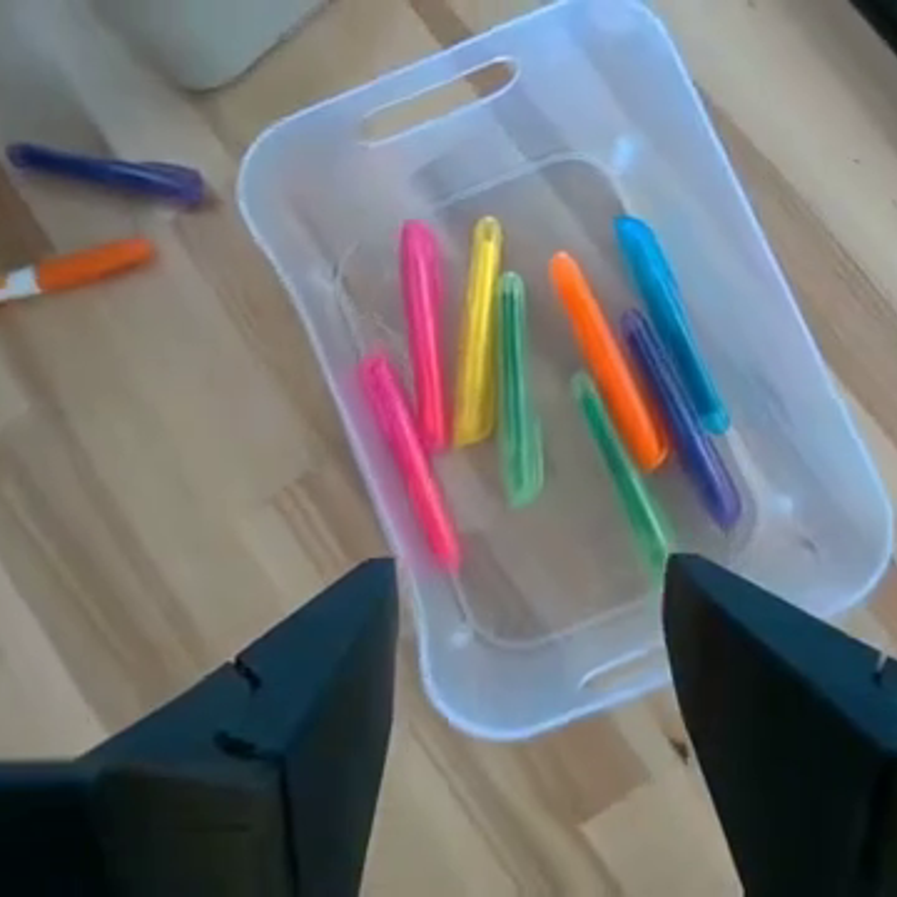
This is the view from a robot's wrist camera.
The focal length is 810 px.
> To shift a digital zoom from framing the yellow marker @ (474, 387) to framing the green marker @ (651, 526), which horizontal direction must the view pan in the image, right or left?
right
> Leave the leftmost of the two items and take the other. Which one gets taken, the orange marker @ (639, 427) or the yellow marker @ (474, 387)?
the orange marker
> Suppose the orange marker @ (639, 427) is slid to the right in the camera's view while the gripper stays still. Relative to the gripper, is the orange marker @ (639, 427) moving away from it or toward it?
away from it
